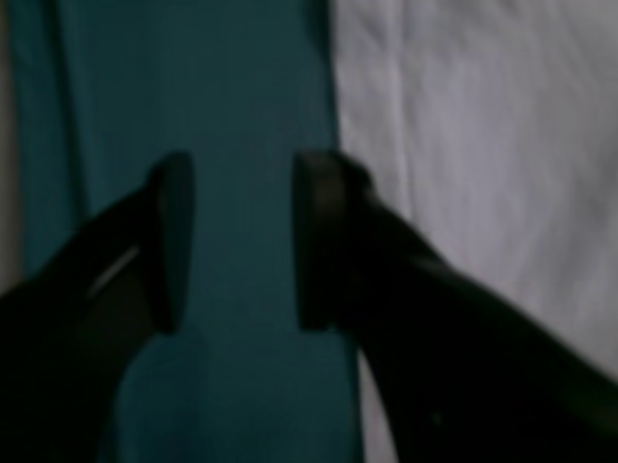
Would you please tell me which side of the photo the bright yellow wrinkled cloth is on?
The wrinkled cloth is on the right, but it is a pale greyish lilac rather than bright yellow.
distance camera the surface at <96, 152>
17.7 cm.
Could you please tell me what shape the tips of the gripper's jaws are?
Blunt and roughly rectangular
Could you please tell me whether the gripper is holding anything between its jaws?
No, it isn't
